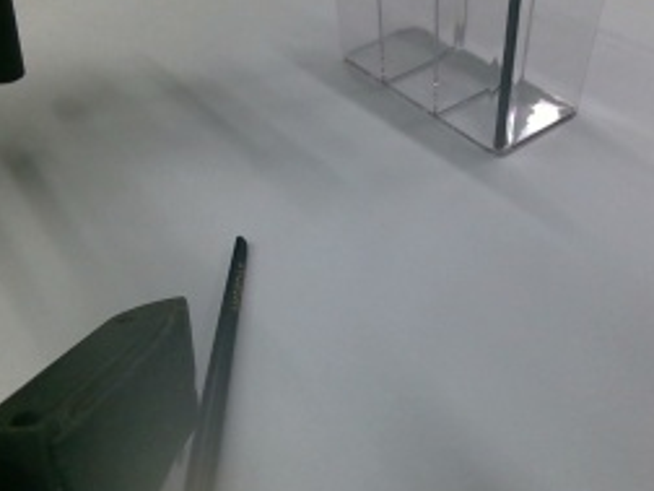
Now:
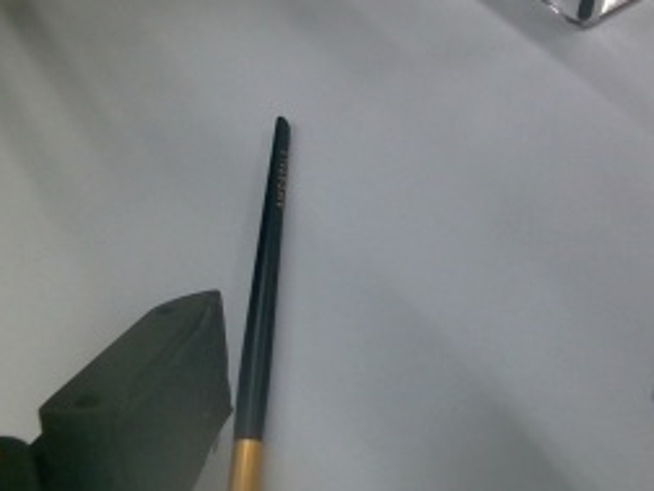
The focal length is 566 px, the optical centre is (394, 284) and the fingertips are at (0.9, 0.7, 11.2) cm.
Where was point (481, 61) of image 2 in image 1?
[414, 184]
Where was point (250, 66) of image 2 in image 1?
[215, 198]
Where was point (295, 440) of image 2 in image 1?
out of view
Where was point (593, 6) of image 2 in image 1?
[506, 138]
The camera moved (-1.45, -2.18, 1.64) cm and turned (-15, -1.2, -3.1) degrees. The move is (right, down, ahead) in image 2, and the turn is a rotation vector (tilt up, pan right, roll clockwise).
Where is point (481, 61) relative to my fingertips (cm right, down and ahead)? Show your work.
Same point in image 1: (414, 184)
Lens distortion: small
With the camera's turn undone = (414, 184) rotated by (15, 1.2, 3.1) degrees = (438, 21)
Disparity in x = 438 - 481 = -43 px
Pixels from centre = 438 - 394 = 44 px
Depth = (focal length * move right - pixels from centre * move ahead) / disparity = (566 * (-1.45) - 44 * 1.64) / (-43) = (-820.7 - 72.16) / (-43) = -892.86 / (-43) = 20.8 cm
Right of the camera = (x - centre x) * depth / focal length = (481 - 394) * 20.8 / 566 = 3.2 cm
Down from the camera = (y - centre y) * depth / focal length = (61 - 284) * 20.8 / 566 = -8.2 cm
Offset = (right, down, depth) - fingertips = (3.2, -8.2, 20.8) - (0.9, 0.7, 11.2) = (2.3, -8.9, 9.6) cm
If I closed now, would that point be between the fingertips? no
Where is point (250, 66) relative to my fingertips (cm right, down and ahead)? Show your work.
Same point in image 1: (215, 198)
Lens distortion: small
With the camera's turn undone = (215, 198) rotated by (15, 1.2, 3.1) degrees = (224, 27)
Disparity in y = 27 - 66 = -39 px
Pixels from centre = 27 - 284 = -257 px
Depth = (focal length * move down - pixels from centre * move ahead) / disparity = (566 * (-2.18) - (-257) * 1.64) / (-39) = (-1233.88 - (-421.48)) / (-39) = -812.4 / (-39) = 20.8 cm
Right of the camera = (x - centre x) * depth / focal length = (250 - 394) * 20.8 / 566 = -5.3 cm
Down from the camera = (y - centre y) * depth / focal length = (66 - 284) * 20.8 / 566 = -8.0 cm
Offset = (right, down, depth) - fingertips = (-5.3, -8.0, 20.8) - (0.9, 0.7, 11.2) = (-6.2, -8.7, 9.6) cm
If I closed now, would that point be between the fingertips? no
